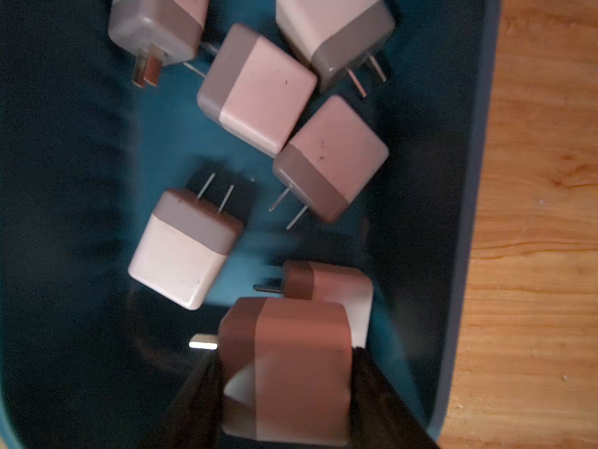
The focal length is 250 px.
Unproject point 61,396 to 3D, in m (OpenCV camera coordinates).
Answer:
(-0.099, 0.067, 0.101)

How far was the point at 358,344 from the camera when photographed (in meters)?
0.13

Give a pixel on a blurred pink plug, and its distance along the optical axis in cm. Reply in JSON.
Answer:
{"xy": [299, 373], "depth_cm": 8.0}

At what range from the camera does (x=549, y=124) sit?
159 mm

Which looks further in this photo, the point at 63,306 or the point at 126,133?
the point at 126,133

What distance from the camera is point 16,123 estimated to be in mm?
81

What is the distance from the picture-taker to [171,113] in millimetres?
136

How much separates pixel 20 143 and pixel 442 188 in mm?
154

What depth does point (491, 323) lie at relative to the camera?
169mm

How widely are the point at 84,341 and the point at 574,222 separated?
284mm

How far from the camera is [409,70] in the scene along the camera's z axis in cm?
12.4

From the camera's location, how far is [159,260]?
0.390ft

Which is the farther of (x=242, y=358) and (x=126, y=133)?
(x=126, y=133)

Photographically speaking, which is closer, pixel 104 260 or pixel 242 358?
pixel 242 358

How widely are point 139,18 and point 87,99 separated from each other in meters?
0.04

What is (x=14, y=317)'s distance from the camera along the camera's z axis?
8.5 cm

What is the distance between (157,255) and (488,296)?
0.645 ft

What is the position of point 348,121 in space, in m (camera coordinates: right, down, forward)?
(0.023, -0.046, 0.120)

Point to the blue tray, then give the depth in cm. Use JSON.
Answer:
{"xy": [51, 233], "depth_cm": 9.6}
